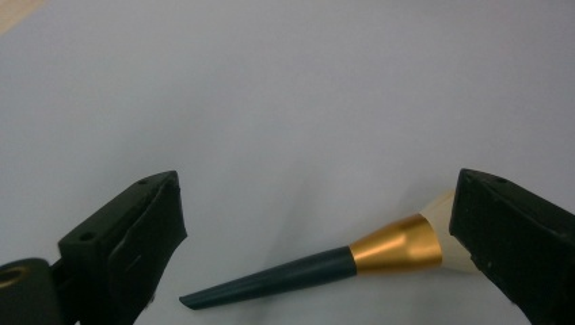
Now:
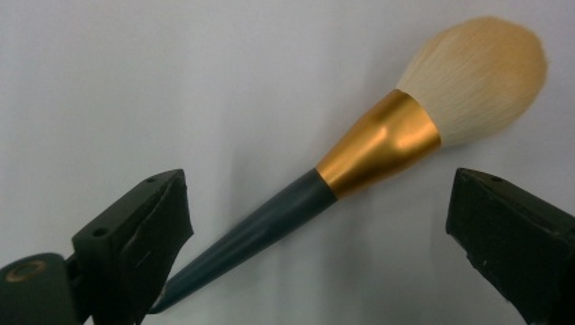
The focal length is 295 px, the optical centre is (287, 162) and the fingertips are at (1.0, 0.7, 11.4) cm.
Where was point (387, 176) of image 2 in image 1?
[397, 273]
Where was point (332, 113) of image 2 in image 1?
[370, 215]
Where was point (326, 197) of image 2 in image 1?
[348, 269]
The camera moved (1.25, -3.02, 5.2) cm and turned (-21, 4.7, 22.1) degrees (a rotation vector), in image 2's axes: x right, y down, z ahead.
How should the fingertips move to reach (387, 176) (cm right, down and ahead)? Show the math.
Match in image 1: (397, 273)
Lens distortion: small
With the camera's turn undone = (397, 273) rotated by (21, -4.7, -22.1) degrees = (378, 120)
Shift in y = 120 − 176 = -56 px
Pixels from centre = 120 − 162 = -42 px
Depth = (focal length × move down − pixels from centre × move ahead) / shift = (295 × (-3.02) − (-42) × 5.2) / (-56) = (-890.9 − (-218.4)) / (-56) = -672.5 / (-56) = 12.0 cm
Right of the camera = (x − centre x) × depth / focal length = (387 − 287) × 12.0 / 295 = 4.1 cm
Down from the camera = (y − centre y) × depth / focal length = (176 − 162) × 12.0 / 295 = 0.6 cm
Offset = (right, down, depth) − fingertips = (4.1, 0.6, 12.0) − (1.0, 0.7, 11.4) = (3.1, -0.1, 0.6) cm
Between the fingers? maybe
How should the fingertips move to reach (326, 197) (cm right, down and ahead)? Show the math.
Match in image 1: (348, 269)
Lens distortion: small
With the camera's turn undone = (348, 269) rotated by (21, -4.7, -22.1) degrees = (335, 134)
Shift in y = 134 − 197 = -63 px
Pixels from centre = 134 − 162 = -28 px
Depth = (focal length × move down − pixels from centre × move ahead) / shift = (295 × (-3.02) − (-28) × 5.2) / (-63) = (-890.9 − (-145.6)) / (-63) = -745.3 / (-63) = 11.8 cm
Right of the camera = (x − centre x) × depth / focal length = (326 − 287) × 11.8 / 295 = 1.6 cm
Down from the camera = (y − centre y) × depth / focal length = (197 − 162) × 11.8 / 295 = 1.4 cm
Offset = (right, down, depth) − fingertips = (1.6, 1.4, 11.8) − (1.0, 0.7, 11.4) = (0.6, 0.7, 0.4) cm
Between the fingers? yes
